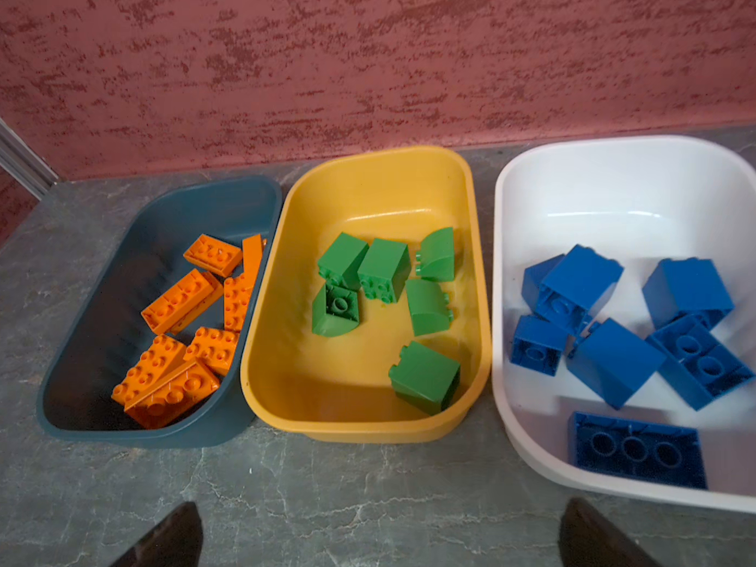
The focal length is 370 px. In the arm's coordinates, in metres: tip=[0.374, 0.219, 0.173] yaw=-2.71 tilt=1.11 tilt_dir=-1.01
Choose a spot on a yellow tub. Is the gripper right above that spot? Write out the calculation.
Yellow tub: at (363, 431)
Spot straight below the gripper: (438, 566)
Gap right in the picture ~ -0.029 m
Gap up in the picture ~ 0.057 m
Picture right, in the arm's axes = (cos(yaw), sin(yaw)) = (cos(-2.71), sin(-2.71)) = (-0.908, -0.418)
Picture up, in the arm's axes = (-sin(yaw), cos(yaw)) = (0.418, -0.908)
Move = gap right * picture right + gap up * picture up = -0.029 * (-0.908, -0.418) + 0.057 * (0.418, -0.908) = (0.050, -0.040) m
New position = tip + move = (0.374, 0.219) + (0.050, -0.040) = (0.424, 0.179) m
Length of the move = sqrt(0.050**2 + (-0.040)**2) = 0.064 m
Lined up (within 0.02 m)? 0.064 >= 0.02, so no
